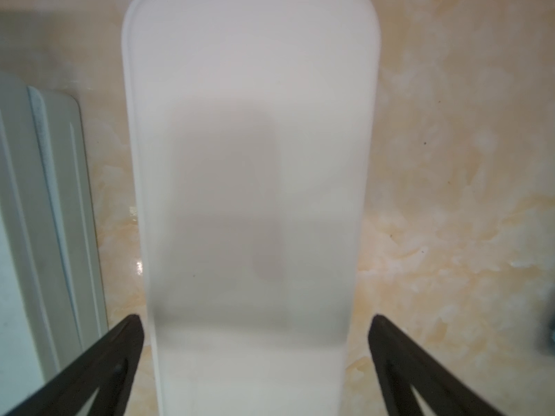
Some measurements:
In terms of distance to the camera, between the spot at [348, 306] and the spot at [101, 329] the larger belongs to the spot at [101, 329].
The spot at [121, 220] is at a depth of 0.142 m.
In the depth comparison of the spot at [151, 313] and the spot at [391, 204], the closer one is the spot at [151, 313].
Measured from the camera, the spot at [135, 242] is 0.147 m away.
